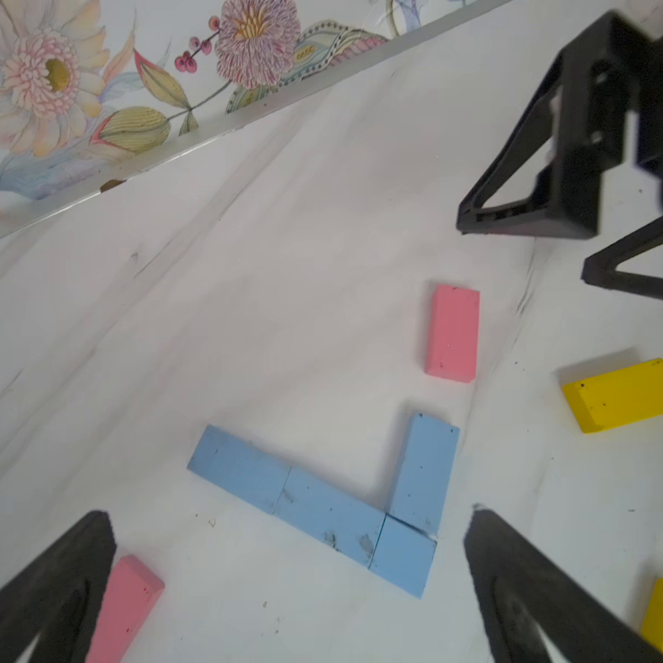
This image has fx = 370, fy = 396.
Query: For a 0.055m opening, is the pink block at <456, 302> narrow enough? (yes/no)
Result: yes
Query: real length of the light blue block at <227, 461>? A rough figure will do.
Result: approximately 0.06m
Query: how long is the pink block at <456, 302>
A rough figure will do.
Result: approximately 0.06m
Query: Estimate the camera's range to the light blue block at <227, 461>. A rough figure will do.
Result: approximately 0.23m
